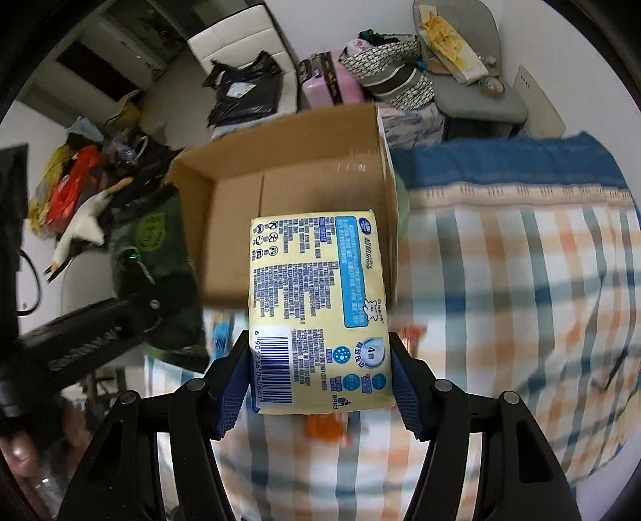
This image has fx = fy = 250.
> i need the depth for the surface at (470,259)
Measure in cm.
27.7
> i need the depth for the surface at (211,299)
Measure in cm.
37.4
> i need the depth for the surface at (336,386)
Measure in cm.
9.4
> i need the depth for the surface at (489,375)
Measure in cm.
24.2
